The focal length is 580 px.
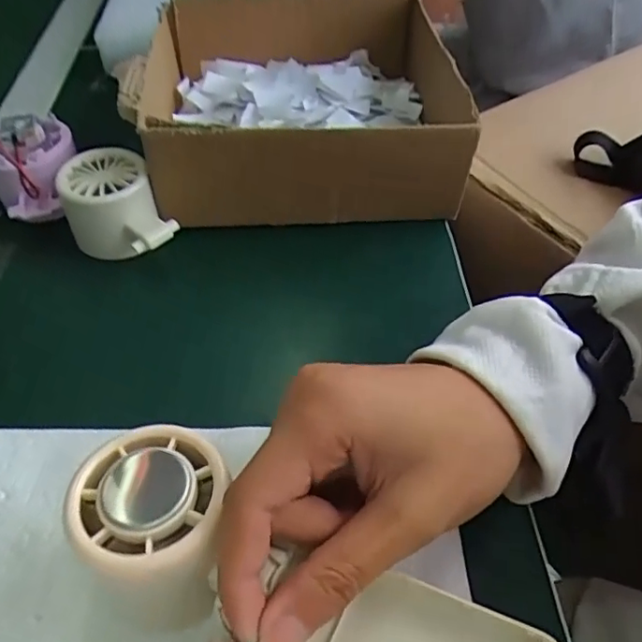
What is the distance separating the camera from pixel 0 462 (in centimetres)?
25.9

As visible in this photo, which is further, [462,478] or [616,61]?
[616,61]

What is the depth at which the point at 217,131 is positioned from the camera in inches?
12.63

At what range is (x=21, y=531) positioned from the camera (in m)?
0.24

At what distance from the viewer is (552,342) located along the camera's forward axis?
9.14 inches

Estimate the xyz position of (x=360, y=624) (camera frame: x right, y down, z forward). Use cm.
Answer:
(1.4, 10.4, 19.8)

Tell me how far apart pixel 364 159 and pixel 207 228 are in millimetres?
110

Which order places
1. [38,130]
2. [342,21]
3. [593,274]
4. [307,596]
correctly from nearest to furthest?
[307,596]
[593,274]
[38,130]
[342,21]

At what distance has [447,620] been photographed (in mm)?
199

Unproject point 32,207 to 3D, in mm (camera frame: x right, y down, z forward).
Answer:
(-174, -68, 348)

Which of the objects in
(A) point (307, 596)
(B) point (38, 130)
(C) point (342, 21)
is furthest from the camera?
(C) point (342, 21)

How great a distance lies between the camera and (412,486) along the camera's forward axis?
0.633 feet

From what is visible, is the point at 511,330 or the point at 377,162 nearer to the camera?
the point at 511,330

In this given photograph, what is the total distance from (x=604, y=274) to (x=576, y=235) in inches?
5.57

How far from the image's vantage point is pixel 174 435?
0.704 feet

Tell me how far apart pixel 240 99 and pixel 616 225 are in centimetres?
26.7

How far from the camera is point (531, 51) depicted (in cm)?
73.5

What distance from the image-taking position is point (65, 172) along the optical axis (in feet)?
1.13

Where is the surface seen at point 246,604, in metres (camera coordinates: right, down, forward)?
(-0.023, 0.088, 0.179)

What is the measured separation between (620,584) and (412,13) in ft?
1.40

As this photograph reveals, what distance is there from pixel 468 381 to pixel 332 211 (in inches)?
7.28

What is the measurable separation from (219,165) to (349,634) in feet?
0.81

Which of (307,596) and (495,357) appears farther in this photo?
(495,357)
